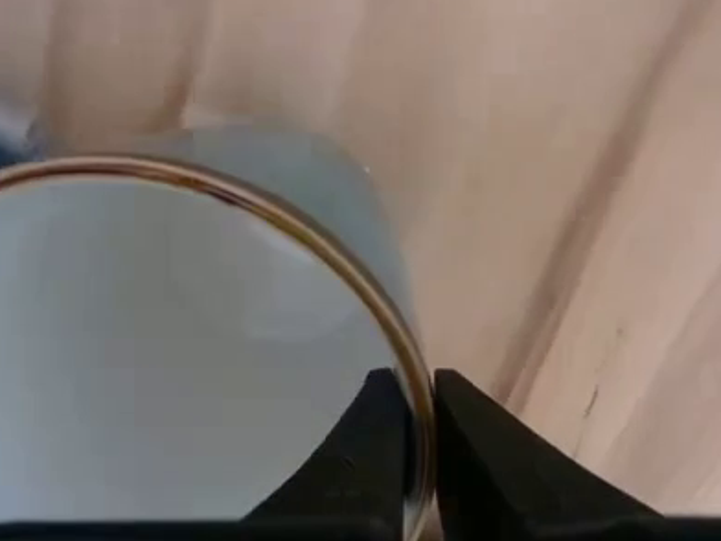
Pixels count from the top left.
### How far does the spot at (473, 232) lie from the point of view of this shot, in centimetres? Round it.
20 cm

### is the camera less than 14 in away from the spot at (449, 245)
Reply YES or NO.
YES

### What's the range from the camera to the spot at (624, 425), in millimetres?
224 mm

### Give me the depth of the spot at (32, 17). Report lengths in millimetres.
181 mm

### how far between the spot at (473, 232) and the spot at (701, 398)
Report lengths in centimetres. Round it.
11 cm

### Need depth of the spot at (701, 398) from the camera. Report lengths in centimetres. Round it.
22 cm

